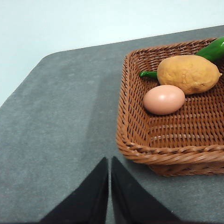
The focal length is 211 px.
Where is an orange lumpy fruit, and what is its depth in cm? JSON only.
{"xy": [189, 74], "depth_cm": 31.4}
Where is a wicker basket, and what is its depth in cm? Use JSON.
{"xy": [176, 149], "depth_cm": 19.1}
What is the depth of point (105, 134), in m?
0.32
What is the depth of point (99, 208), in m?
0.09
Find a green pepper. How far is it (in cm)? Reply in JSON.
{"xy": [216, 48], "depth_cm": 35.3}
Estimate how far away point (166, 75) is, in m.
0.33
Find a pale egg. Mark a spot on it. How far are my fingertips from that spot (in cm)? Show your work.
Where the fingertips would meet: pixel (111, 163), depth ≈ 12.3 cm
Pale egg: pixel (163, 99), depth ≈ 29.7 cm
Ahead = object depth - fingertip depth = 29.7 - 12.3 = 17.4 cm
Right of the fingertips ≈ 7.4 cm
Down from the fingertips ≈ -4.8 cm
Straight-line distance = √(ahead² + right² + down²) = √(17.4² + 7.4² + (-4.8)²) = 19.5 cm
